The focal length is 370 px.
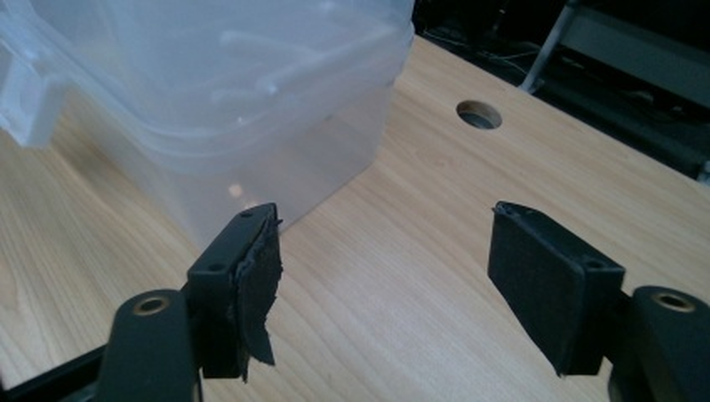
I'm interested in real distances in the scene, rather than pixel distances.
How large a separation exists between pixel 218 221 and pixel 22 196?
0.161 metres

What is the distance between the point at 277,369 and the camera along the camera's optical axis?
20.6cm

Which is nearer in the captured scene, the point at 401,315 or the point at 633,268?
the point at 401,315

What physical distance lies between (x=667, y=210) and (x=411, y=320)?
27.1cm

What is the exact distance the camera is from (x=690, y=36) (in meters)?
1.405

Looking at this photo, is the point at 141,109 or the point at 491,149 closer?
the point at 141,109

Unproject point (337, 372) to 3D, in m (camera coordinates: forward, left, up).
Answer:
(0.208, 0.010, -0.098)

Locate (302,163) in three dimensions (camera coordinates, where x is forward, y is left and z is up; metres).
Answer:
(0.237, 0.034, 0.024)

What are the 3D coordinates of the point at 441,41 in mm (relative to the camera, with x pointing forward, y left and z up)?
(1853, -443, 816)

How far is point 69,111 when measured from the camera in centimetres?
31.6

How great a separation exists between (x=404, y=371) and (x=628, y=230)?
234mm

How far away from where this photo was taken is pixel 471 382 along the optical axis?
213mm

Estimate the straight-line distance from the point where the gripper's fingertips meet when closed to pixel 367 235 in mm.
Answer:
159

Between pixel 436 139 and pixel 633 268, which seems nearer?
pixel 633 268

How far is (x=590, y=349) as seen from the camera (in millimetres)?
70

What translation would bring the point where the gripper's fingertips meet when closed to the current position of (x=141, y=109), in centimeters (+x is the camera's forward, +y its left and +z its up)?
(5.3, 10.6, 4.8)

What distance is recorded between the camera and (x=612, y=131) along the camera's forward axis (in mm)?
1526

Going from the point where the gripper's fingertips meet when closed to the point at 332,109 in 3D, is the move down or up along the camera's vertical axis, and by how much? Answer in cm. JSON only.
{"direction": "up", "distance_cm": 6.0}

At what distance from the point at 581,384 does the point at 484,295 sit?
74 millimetres

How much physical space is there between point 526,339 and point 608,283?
0.194m

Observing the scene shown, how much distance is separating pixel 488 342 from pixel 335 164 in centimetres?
15.7

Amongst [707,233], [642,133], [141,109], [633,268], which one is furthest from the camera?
[642,133]

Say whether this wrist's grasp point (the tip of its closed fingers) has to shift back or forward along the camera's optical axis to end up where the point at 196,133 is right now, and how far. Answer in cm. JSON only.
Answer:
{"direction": "forward", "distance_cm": 5.0}

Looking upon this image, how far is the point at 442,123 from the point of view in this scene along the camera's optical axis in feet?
1.209

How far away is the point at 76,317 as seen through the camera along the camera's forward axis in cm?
21.0

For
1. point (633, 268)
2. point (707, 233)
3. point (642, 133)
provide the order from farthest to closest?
1. point (642, 133)
2. point (707, 233)
3. point (633, 268)

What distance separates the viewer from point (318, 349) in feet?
0.706
